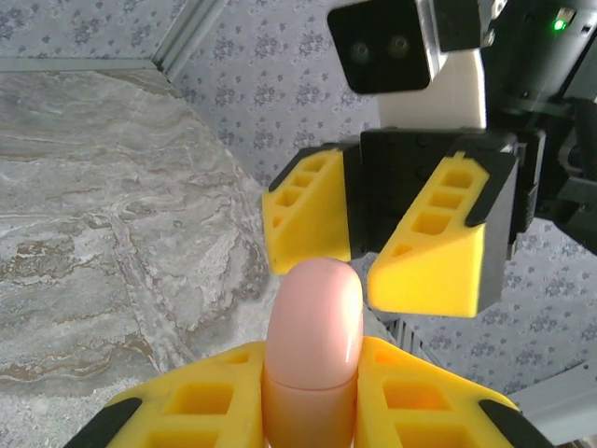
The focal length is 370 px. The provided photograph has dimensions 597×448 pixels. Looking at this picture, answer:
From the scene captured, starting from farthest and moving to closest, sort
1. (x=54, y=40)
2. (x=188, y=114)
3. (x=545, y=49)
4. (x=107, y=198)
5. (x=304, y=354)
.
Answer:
(x=188, y=114) → (x=54, y=40) → (x=107, y=198) → (x=545, y=49) → (x=304, y=354)

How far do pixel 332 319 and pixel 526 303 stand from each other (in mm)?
784

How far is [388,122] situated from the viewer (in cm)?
18.4

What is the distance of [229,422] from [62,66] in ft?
2.035

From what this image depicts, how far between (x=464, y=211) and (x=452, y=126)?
2.61 inches

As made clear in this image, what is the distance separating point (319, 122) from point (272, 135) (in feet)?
0.331

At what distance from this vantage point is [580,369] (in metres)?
0.382

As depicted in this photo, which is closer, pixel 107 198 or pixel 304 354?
pixel 304 354

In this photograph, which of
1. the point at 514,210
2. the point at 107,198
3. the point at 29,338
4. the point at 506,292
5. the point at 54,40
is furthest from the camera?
the point at 506,292

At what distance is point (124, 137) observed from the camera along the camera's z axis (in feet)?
1.689

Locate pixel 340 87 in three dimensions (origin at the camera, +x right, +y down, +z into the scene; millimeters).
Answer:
(69, -249, 664)

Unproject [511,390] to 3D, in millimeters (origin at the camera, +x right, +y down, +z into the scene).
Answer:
(460, 366, 798)

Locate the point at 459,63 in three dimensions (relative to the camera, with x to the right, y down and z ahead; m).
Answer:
(0.065, -0.066, 0.150)

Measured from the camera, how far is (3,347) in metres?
0.289

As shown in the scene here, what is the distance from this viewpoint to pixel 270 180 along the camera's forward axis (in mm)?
780

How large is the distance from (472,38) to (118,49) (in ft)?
2.136

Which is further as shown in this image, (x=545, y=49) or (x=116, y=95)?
(x=116, y=95)

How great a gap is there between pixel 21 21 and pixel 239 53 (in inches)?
13.57

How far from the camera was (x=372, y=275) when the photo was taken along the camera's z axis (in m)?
0.113

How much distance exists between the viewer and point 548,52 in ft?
0.612

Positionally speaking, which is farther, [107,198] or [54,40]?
[54,40]

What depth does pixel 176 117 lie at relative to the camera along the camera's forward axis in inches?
24.98

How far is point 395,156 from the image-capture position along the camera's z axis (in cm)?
17.6
